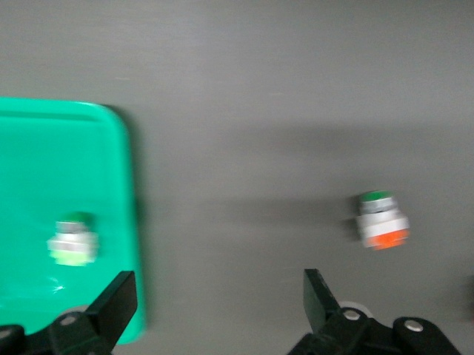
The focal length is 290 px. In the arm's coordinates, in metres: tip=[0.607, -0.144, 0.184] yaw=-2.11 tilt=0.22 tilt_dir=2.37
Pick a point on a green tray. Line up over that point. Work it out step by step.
Green tray: pixel (44, 163)
Spot straight below the gripper: (238, 185)
Gap right in the image: about -0.235 m
Gap up in the image: about 0.030 m
Image right, in the arm's axes = (cos(yaw), sin(yaw)) = (cos(-2.11), sin(-2.11)) = (-0.513, -0.858)
Image up, in the arm's axes = (-sin(yaw), cos(yaw)) = (0.858, -0.513)
Move = gap right * image right + gap up * image up = -0.235 * (-0.513, -0.858) + 0.030 * (0.858, -0.513) = (0.146, 0.186) m
Target = tip + move = (0.607, -0.144) + (0.146, 0.186) = (0.753, 0.042) m
Distance to move = sqrt(0.146^2 + 0.186^2) = 0.236 m
Lined up to begin with (within 0.02 m)? 0.236 >= 0.02, so no
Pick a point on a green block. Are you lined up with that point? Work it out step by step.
Green block: pixel (72, 242)
Spot straight below the gripper: (238, 185)
Gap right in the image: about -0.203 m
Gap up in the image: about -0.064 m
Image right, in the arm's axes = (cos(yaw), sin(yaw)) = (cos(-2.11), sin(-2.11)) = (-0.513, -0.858)
Image up, in the arm's axes = (-sin(yaw), cos(yaw)) = (0.858, -0.513)
Move = gap right * image right + gap up * image up = -0.203 * (-0.513, -0.858) + (-0.064) * (0.858, -0.513) = (0.049, 0.207) m
Target = tip + move = (0.607, -0.144) + (0.049, 0.207) = (0.656, 0.063) m
Distance to move = sqrt(0.049^2 + 0.207^2) = 0.213 m
Lined up (within 0.02 m)? 0.213 >= 0.02, so no
